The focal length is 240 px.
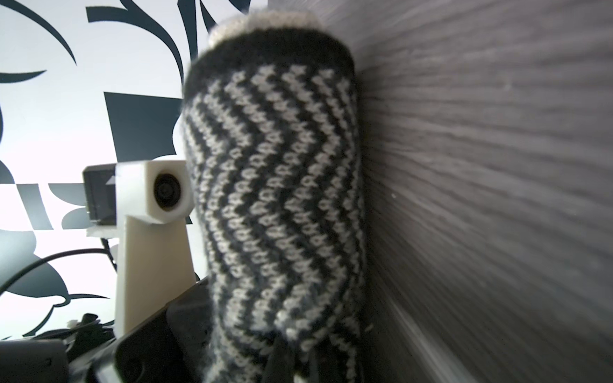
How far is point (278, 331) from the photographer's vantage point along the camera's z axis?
7.3 centimetres

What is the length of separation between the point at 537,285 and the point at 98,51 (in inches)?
27.41

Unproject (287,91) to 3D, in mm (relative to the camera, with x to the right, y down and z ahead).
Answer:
(-5, -25, 65)

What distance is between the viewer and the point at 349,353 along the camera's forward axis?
0.260 feet

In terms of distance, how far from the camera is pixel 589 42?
33 millimetres

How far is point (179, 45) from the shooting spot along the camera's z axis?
0.50 m

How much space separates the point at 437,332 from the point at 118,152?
0.67 meters

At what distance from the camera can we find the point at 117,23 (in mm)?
476

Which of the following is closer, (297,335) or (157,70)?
(297,335)

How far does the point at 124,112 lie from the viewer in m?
0.52

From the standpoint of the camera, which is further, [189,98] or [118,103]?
[118,103]

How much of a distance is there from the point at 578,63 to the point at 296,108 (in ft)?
0.18

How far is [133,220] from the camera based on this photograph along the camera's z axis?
13.5 cm

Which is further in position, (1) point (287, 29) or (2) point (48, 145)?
(2) point (48, 145)

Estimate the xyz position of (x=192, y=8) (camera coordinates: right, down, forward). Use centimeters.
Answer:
(-23.0, -34.4, 48.2)

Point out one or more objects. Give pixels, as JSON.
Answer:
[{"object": "scarf", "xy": [280, 173]}]

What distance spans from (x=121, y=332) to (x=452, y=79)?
0.567 ft

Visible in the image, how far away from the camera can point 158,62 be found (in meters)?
0.50
